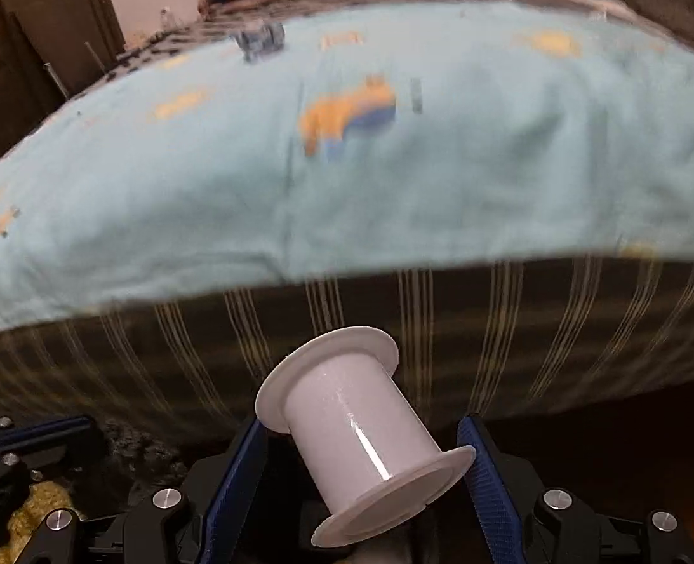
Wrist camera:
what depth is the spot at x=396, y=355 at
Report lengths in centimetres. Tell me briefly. In this image, the depth of the spot at x=396, y=355 is roughly 11.7 cm.
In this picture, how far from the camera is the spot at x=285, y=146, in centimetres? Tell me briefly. Seen from the camera, the spot at x=285, y=146 lies at a depth of 16.9 cm.
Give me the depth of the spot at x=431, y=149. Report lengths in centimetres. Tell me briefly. The range from the camera to the spot at x=431, y=149 is 15.6 cm.
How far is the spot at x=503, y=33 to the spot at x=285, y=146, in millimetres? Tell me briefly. distance from the spot at x=503, y=33 to the spot at x=285, y=146 is roughly 225 mm
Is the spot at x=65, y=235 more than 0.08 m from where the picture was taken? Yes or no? yes
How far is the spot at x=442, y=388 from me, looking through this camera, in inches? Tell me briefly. The z-distance from the camera to the spot at x=442, y=388 is 8.3 in.
